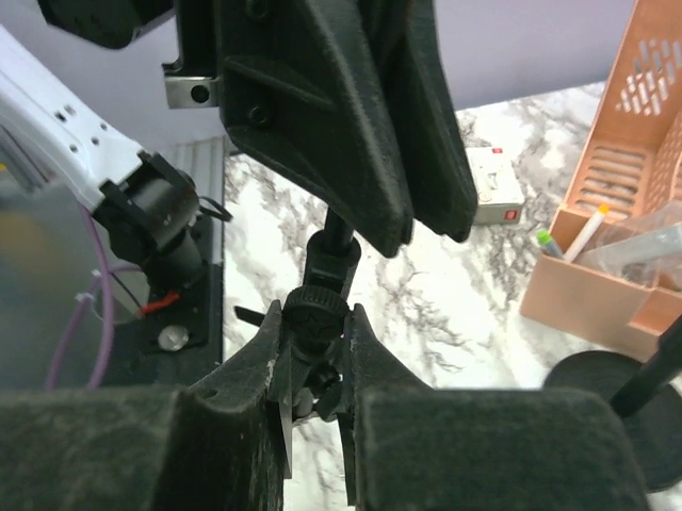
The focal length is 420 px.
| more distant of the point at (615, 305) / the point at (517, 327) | The point at (517, 327). |
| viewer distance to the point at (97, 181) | 356 millimeters. |
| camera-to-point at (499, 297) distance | 423 millimeters. |
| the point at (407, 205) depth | 86 millimeters. |
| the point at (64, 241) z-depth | 552 millimeters. |
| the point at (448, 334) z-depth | 401 millimeters. |
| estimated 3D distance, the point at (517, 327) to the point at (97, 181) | 403 millimeters. |
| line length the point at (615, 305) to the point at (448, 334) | 142 millimeters. |
